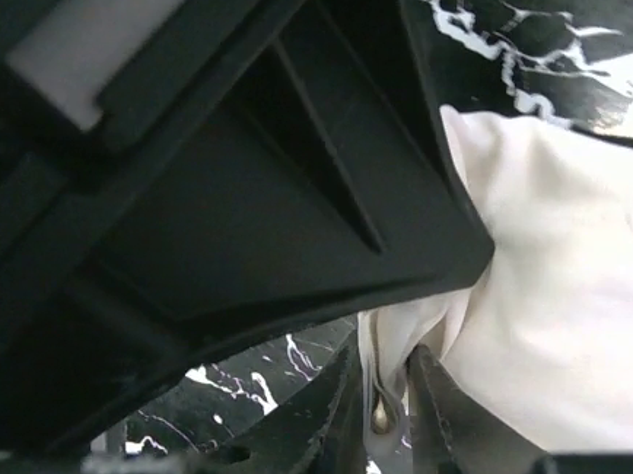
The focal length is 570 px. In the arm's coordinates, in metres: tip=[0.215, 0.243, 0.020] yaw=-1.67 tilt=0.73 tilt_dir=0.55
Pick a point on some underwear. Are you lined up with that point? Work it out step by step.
Underwear: at (617, 305)
Spot straight below the gripper: (388, 351)
Error right in the picture: about 0.055 m
Error up in the picture: about 0.021 m
Picture right, in the arm's axes = (cos(yaw), sin(yaw)) = (cos(-1.67), sin(-1.67)) = (-0.099, -0.995)
Picture up, in the arm's axes = (-sin(yaw), cos(yaw)) = (0.995, -0.099)
Move = error right * picture right + error up * picture up = 0.055 * (-0.099, -0.995) + 0.021 * (0.995, -0.099) = (0.015, -0.057) m
New position = tip + move = (0.215, 0.243) + (0.015, -0.057) = (0.230, 0.186) m
Length of the move = sqrt(0.015^2 + (-0.057)^2) = 0.059 m
Lined up (within 0.02 m)? 0.059 >= 0.02, so no
